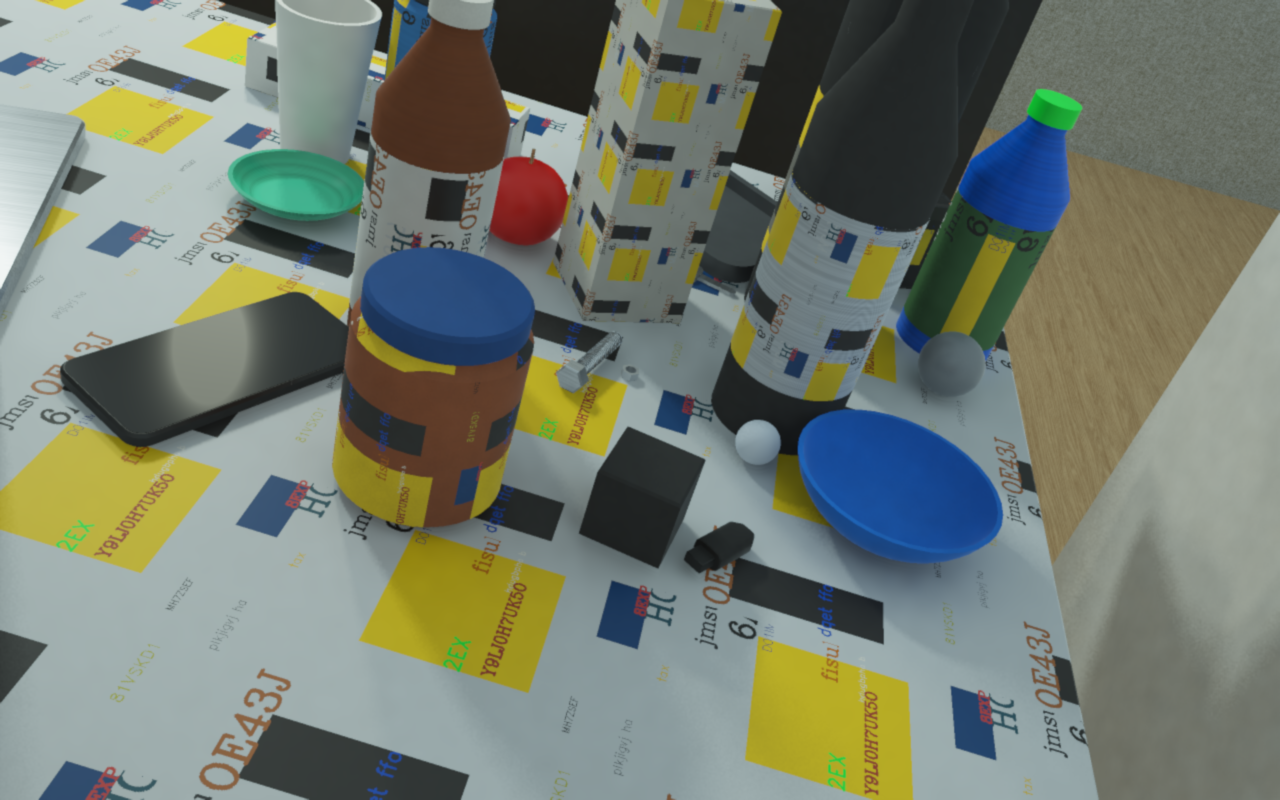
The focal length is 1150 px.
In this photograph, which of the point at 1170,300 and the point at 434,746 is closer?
the point at 434,746

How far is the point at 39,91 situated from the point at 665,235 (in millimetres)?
443

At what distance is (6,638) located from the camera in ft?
1.425

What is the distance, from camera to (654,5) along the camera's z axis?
24.27 inches

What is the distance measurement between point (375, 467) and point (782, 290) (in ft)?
0.767

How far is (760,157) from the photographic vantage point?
1228mm

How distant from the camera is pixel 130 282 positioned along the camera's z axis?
63.1 cm

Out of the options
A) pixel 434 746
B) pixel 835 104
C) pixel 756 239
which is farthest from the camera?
pixel 756 239

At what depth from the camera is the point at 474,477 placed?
52.4cm

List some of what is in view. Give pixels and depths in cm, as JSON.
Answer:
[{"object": "bolt", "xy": [581, 368], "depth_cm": 64.7}, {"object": "ball", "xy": [758, 442], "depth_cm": 62.6}]

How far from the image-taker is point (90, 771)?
401 millimetres

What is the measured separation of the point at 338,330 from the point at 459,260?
139 millimetres

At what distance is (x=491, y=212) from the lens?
0.613 meters

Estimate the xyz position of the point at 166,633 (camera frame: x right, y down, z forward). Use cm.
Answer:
(-18.8, 9.3, 45.4)

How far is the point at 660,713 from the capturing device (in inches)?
19.10

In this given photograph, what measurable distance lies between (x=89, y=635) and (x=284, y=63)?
433mm

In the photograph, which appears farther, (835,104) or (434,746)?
(835,104)

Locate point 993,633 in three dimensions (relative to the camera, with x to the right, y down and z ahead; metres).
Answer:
(0.179, 0.118, 0.580)
